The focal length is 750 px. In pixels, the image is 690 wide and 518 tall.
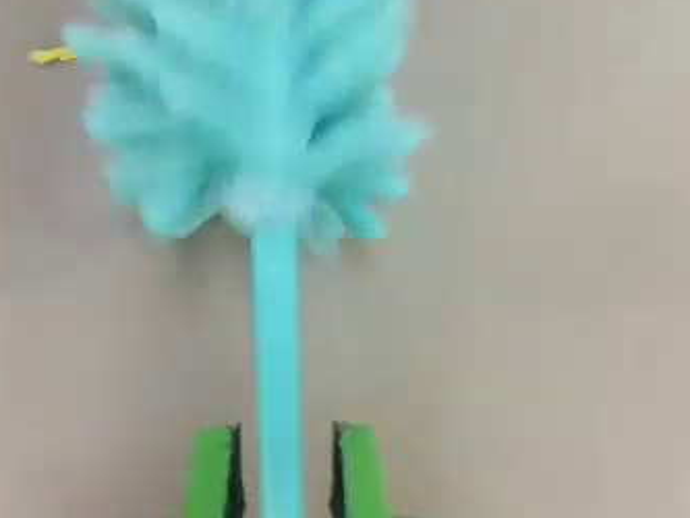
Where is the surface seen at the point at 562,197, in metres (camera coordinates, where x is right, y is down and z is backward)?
(0.070, -0.020, -0.234)

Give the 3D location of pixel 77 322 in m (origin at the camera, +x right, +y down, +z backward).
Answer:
(-0.080, 0.019, -0.214)

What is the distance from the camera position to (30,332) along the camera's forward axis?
212 mm

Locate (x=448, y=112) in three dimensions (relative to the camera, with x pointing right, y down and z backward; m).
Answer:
(0.032, -0.045, -0.227)

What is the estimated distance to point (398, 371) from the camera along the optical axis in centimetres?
22.9

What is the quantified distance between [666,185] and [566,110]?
0.04m

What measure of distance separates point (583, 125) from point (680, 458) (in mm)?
122

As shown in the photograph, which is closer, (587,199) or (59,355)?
(59,355)

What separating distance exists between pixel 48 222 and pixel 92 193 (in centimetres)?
1.6

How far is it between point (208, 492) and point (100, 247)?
113mm

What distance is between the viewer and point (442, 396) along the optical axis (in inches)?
9.10

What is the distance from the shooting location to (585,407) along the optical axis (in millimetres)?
238

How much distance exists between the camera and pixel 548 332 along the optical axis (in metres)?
0.23

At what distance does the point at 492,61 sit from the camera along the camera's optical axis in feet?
0.75

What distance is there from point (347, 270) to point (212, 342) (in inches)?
1.80

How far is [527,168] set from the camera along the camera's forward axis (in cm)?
23.2

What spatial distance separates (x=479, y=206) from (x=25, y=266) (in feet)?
0.46

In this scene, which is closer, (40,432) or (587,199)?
(40,432)

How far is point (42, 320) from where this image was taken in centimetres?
21.3

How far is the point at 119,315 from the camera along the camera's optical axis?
0.708 feet

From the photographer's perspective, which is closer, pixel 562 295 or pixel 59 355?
pixel 59 355
